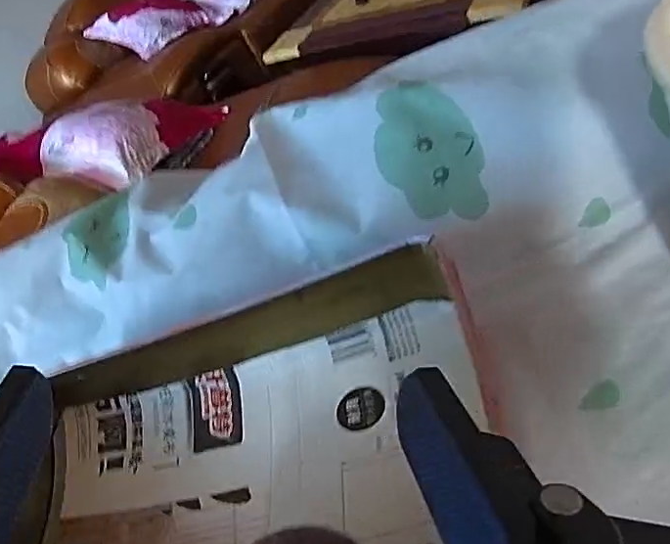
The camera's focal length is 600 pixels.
From where the picture was taken, the spot at pixel [115, 443] is about 0.25 metres away.
Given the spot at pixel [303, 225] and the spot at pixel [330, 78], the farther one from the lens is the spot at pixel [330, 78].
From the spot at pixel [330, 78] to the spot at pixel [121, 171] it is 0.57 metres.
